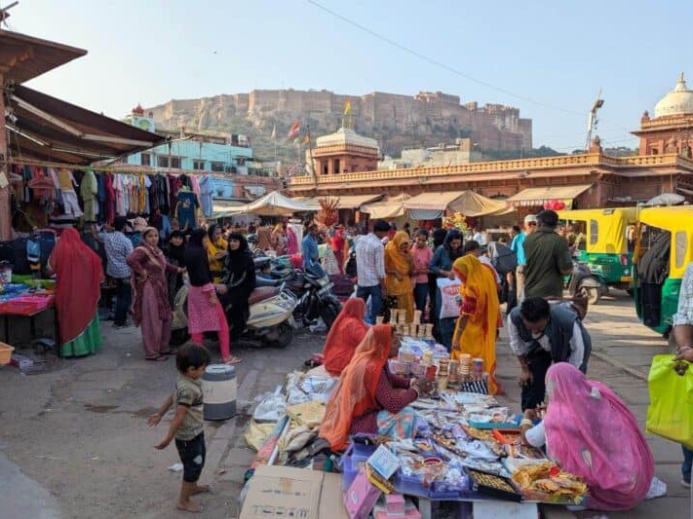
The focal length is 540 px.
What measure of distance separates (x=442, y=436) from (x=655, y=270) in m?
4.97

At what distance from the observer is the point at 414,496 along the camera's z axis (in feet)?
9.62

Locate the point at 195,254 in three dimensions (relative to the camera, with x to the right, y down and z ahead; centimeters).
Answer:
(-168, -5, 602)

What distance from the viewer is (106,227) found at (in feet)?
30.5

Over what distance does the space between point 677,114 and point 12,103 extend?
105ft

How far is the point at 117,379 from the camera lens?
577 centimetres

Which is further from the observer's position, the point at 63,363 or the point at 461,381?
the point at 63,363

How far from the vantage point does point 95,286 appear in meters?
6.61

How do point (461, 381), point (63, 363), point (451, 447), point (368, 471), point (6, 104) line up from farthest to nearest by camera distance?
point (6, 104) → point (63, 363) → point (461, 381) → point (451, 447) → point (368, 471)

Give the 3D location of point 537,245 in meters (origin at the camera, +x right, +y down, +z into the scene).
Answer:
(1.93, -0.14, 5.52)

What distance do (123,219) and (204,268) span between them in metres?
4.21

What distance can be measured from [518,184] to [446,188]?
12.0 feet

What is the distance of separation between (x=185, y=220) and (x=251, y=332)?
4058 millimetres

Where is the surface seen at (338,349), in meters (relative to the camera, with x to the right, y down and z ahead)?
(-0.08, 0.86, 5.25)

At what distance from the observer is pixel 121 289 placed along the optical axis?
8.22 m

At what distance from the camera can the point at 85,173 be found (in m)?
9.21

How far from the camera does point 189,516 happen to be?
3.18 metres

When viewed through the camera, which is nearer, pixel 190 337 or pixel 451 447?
pixel 451 447

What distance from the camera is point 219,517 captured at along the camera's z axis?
3.20 meters

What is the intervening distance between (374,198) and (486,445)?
26.5m

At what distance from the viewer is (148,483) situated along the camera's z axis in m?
3.56

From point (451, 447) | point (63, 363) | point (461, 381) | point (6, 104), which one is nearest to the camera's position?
point (451, 447)

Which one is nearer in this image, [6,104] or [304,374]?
[304,374]
